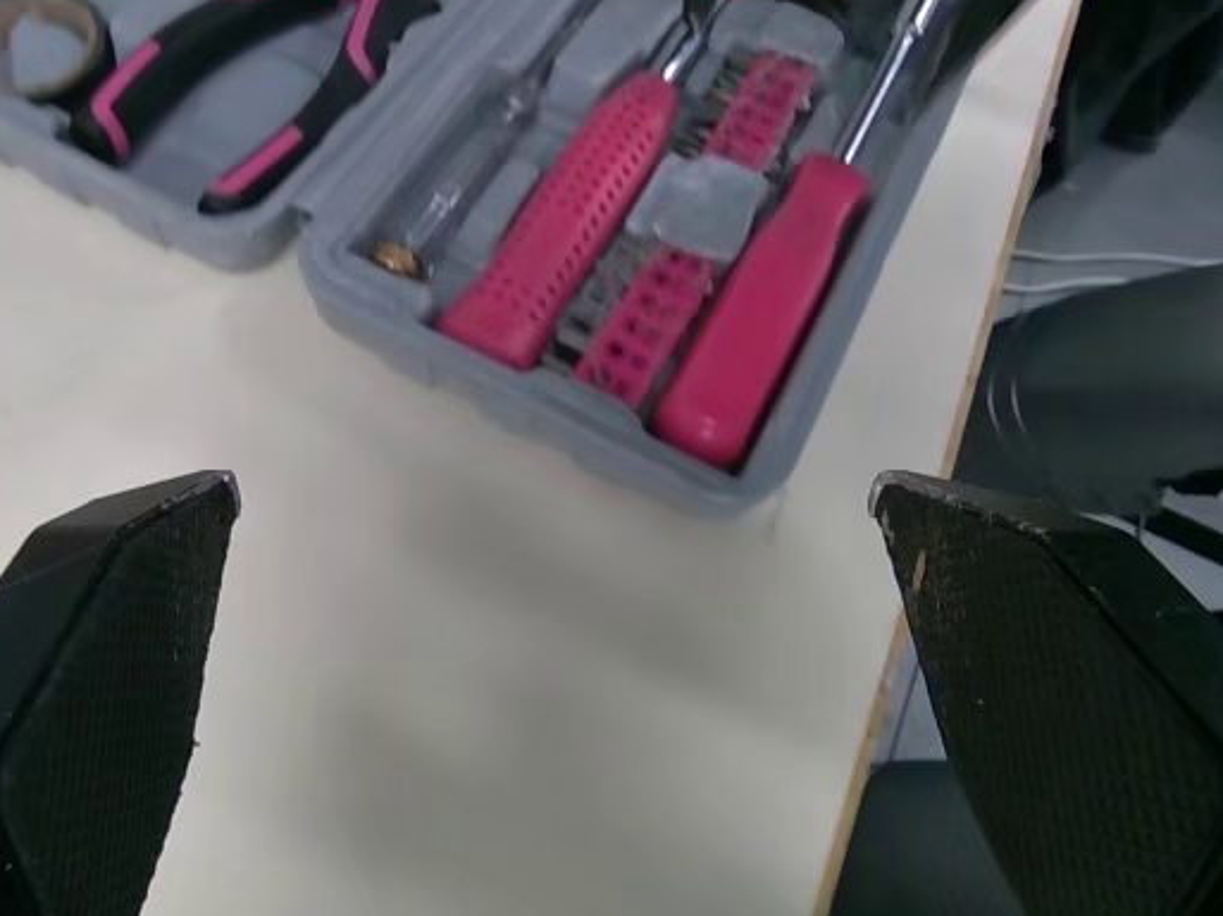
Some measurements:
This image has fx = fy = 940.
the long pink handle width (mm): 21
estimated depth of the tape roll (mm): 249
